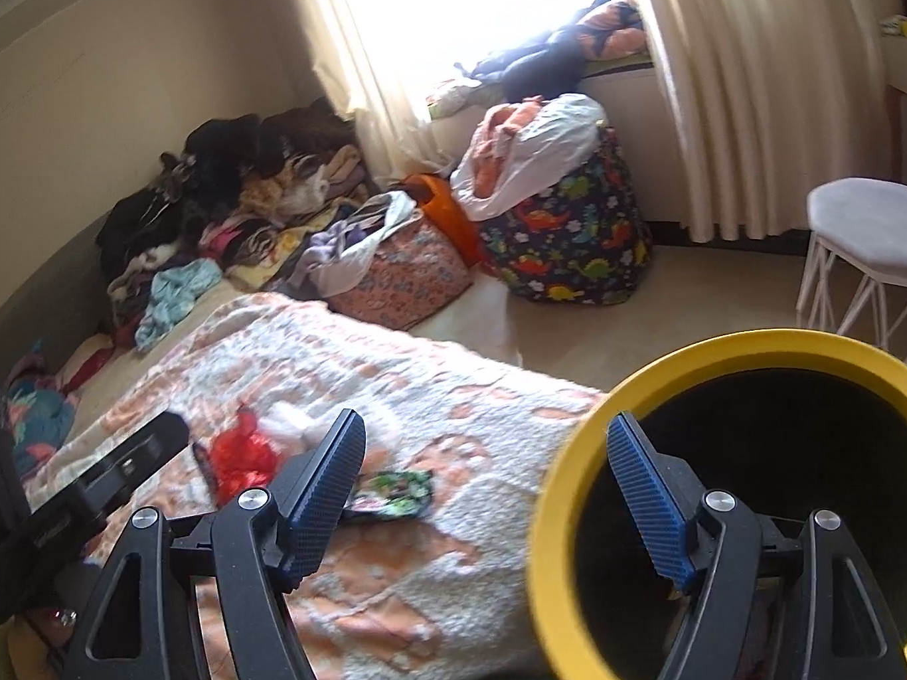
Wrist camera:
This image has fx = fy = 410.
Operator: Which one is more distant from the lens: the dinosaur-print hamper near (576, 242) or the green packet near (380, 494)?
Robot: That's the dinosaur-print hamper.
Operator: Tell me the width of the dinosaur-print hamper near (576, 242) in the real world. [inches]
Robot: The dinosaur-print hamper near (576, 242): about 19.3 inches.
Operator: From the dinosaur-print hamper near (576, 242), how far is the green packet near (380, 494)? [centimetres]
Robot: Somewhere around 94.5 centimetres.
